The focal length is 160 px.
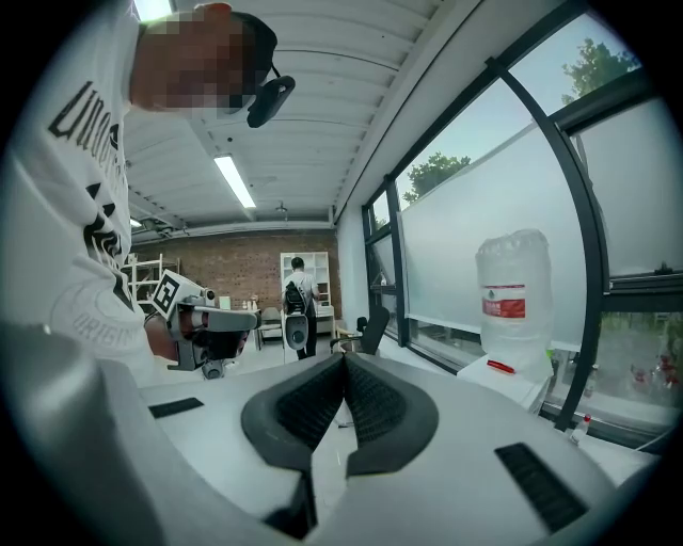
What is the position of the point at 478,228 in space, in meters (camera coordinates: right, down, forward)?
(0.948, -0.319, 0.934)

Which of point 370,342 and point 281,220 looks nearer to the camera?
point 370,342

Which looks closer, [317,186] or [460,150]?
[460,150]

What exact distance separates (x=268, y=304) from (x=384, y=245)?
8.983 ft

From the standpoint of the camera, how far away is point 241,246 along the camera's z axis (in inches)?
128.25

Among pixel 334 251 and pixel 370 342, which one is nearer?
pixel 370 342

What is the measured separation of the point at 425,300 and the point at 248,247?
11.803 ft

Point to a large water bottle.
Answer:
[512, 293]

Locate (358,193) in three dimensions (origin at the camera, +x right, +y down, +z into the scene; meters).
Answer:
(0.207, -1.329, 2.508)

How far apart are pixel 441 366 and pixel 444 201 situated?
4.903 feet

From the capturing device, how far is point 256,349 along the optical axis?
8.872ft

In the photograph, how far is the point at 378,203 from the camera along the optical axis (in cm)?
253.5

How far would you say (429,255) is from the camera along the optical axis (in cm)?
147.9

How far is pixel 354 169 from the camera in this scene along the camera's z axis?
2021 millimetres

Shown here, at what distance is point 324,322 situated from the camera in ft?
10.89

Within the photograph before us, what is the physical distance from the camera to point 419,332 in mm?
1730

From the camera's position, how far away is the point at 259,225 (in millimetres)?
3135

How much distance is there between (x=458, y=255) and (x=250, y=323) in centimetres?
142.0
